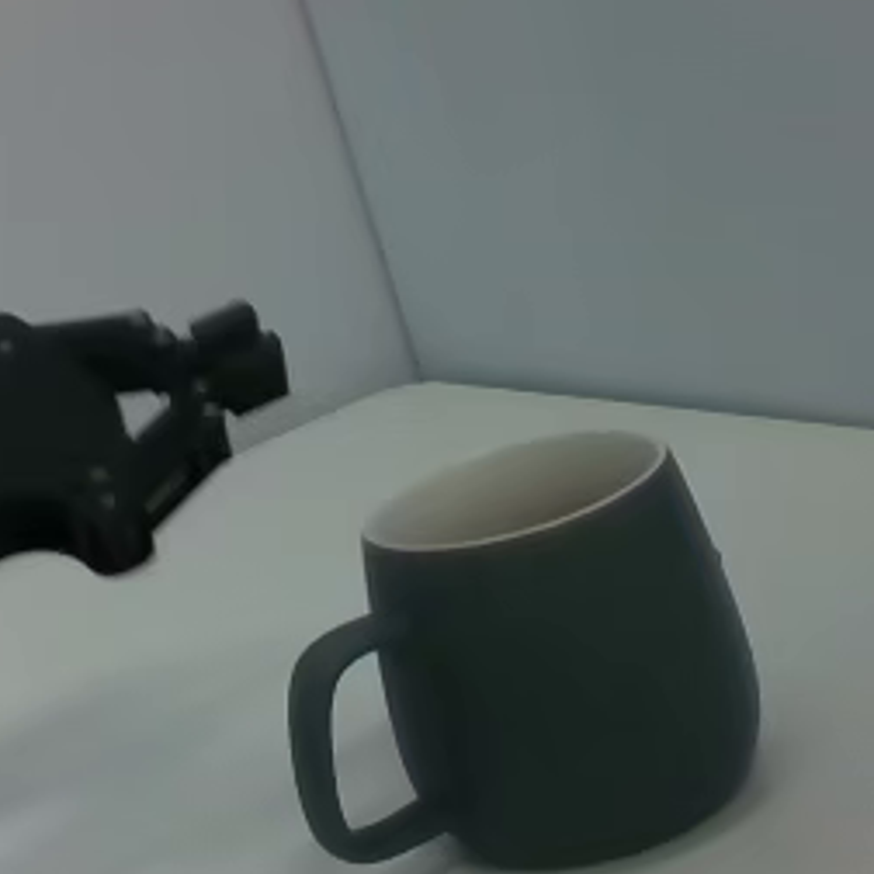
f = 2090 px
Operator: How wide must the gripper open to fit around the cup at pixel (556,636), in cm? Answer in JSON.
Robot: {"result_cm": 11.5}
Operator: Estimate the distance between the camera and the cup at pixel (556,636). Measure in cm. Answer in JSON.
Robot: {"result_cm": 49.7}
